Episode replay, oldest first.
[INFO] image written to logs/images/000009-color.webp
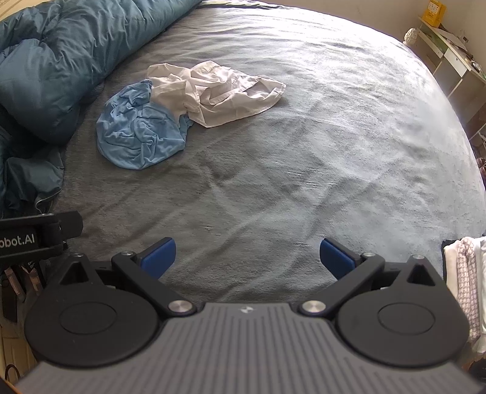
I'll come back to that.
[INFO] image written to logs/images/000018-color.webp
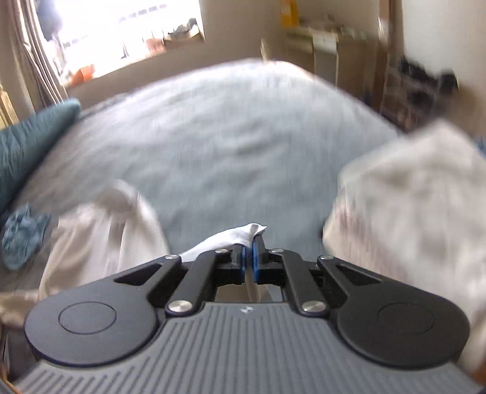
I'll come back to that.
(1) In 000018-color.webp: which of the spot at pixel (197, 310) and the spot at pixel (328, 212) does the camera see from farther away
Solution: The spot at pixel (328, 212)
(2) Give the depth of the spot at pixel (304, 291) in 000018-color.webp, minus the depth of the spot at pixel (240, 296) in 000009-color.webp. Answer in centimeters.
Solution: -30.9 cm
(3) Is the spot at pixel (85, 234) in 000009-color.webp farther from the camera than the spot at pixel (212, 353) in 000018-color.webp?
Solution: Yes
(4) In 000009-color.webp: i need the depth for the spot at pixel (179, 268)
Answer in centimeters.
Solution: 40.3 cm
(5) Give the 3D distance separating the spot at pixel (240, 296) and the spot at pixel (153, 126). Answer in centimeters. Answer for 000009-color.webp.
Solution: 43.6 cm
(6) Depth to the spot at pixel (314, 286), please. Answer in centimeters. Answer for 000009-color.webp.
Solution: 38.2 cm
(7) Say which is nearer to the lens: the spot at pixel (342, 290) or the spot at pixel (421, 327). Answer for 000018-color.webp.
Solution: The spot at pixel (421, 327)
